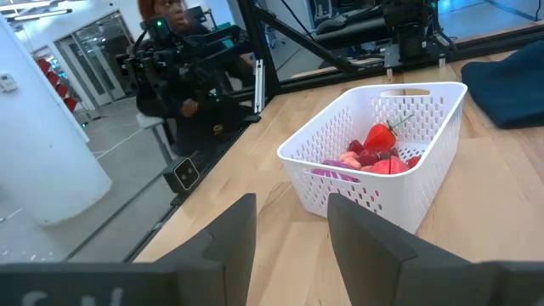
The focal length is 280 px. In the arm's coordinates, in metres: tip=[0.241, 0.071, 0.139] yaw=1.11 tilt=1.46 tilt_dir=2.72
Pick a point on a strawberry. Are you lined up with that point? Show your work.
Strawberry: pixel (355, 148)
Spot straight below the gripper: below the picture
Offset right in the picture ≈ 0.069 m
Offset up in the picture ≈ 0.246 m
Picture right, in the arm's axes = (cos(yaw), sin(yaw)) = (cos(1.11), sin(1.11)) = (0.445, 0.896)
Picture up, in the arm's axes = (-sin(yaw), cos(yaw)) = (-0.896, 0.445)
Move = offset right × picture right + offset up × picture up = 0.069 × (0.445, 0.896) + 0.246 × (-0.896, 0.445) = (-0.190, 0.171) m
New position = tip + move = (0.241, 0.071) + (-0.190, 0.171) = (0.051, 0.242) m
Distance to move = √((-0.190)² + 0.171²) = 0.256 m
Lined up (within 0.02 m)? 0.256 ≥ 0.02, so no
